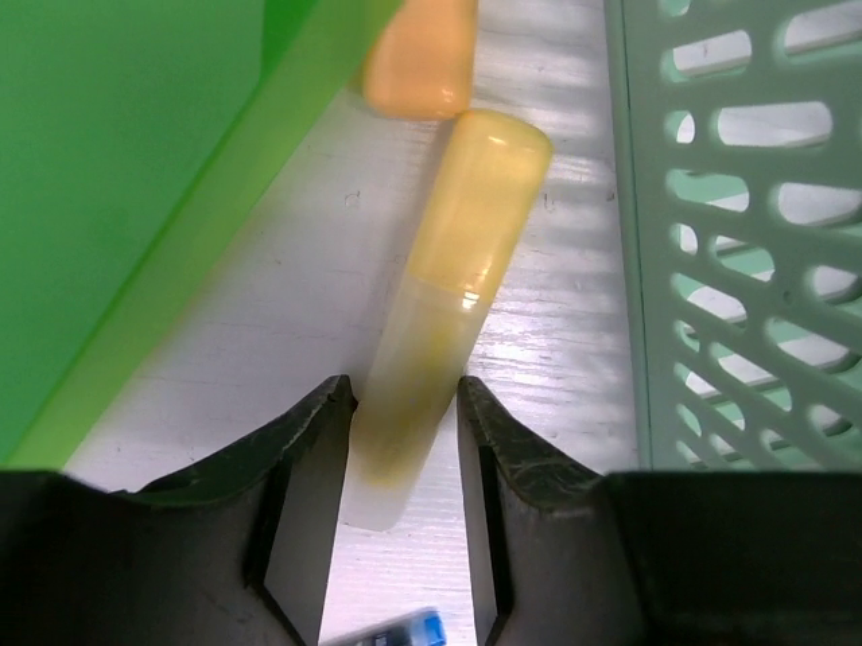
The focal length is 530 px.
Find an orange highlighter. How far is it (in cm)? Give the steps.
Pixel: (422, 61)
Edge pixels: (368, 54), (473, 62)
Size in the image = sqrt((473 - 368)**2 + (62 - 54)**2) = 105 px
True size ~ 2.3 cm
Depth = focal length * true size / size in the image = 530 * 2.3 / 105 = 11.6 cm
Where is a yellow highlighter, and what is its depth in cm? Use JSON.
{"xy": [465, 242], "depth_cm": 12.5}
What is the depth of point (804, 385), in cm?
8.8
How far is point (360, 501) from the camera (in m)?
0.155
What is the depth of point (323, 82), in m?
0.119
